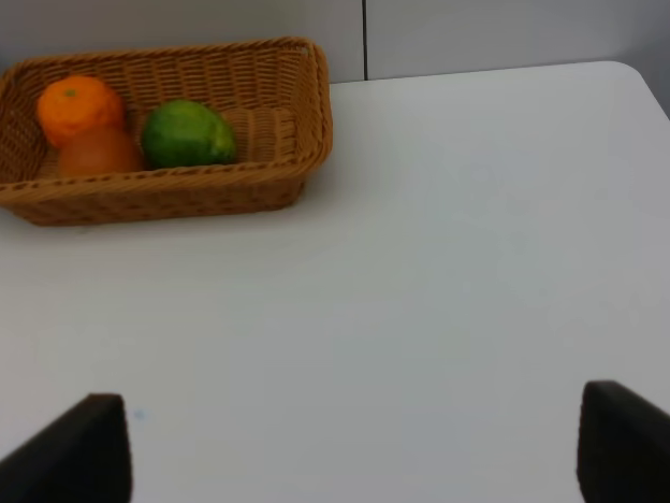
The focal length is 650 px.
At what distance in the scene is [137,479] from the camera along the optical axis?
0.404 meters

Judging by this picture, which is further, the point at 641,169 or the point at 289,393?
the point at 641,169

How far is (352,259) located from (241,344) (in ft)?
0.378

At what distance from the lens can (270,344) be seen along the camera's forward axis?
470 millimetres

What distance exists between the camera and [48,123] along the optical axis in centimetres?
58.0

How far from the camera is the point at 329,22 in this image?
2.157ft

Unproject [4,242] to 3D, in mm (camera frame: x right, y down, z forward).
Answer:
(-278, -8, 556)

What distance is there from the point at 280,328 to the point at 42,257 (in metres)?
0.216

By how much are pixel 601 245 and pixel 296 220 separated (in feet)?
0.814

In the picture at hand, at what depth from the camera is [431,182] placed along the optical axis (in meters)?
0.586

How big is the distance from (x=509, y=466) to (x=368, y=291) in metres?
0.163

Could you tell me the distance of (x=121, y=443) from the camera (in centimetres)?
11.6

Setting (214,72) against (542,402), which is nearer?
(542,402)

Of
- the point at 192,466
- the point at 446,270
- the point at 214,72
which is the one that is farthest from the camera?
the point at 214,72

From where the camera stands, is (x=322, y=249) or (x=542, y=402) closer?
(x=542, y=402)

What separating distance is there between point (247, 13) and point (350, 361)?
0.376 meters

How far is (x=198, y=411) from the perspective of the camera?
435 mm

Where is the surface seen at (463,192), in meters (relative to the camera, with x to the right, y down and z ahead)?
(0.113, -0.051, 0.574)

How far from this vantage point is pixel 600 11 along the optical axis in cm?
66.7

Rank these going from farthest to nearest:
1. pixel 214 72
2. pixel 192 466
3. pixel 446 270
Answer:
1. pixel 214 72
2. pixel 446 270
3. pixel 192 466

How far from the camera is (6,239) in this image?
1.832ft

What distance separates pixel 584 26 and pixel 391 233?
1.081 feet

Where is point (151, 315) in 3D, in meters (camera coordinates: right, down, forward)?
(-0.138, 0.048, 0.494)
